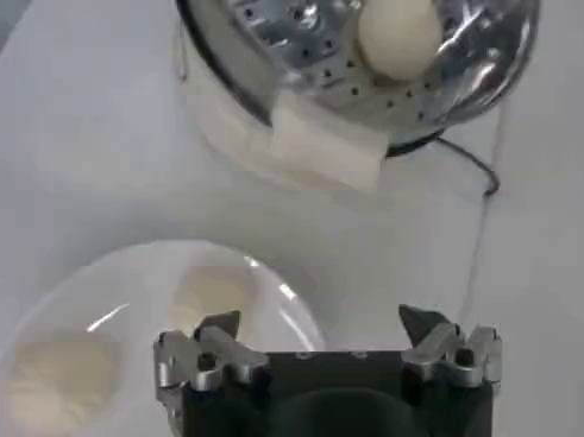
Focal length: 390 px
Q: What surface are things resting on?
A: A white tabletop
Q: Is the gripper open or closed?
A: The gripper is open.
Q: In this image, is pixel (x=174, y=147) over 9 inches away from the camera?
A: yes
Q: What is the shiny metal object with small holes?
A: A steamer
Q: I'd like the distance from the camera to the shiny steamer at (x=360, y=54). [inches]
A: approximately 13.3 inches
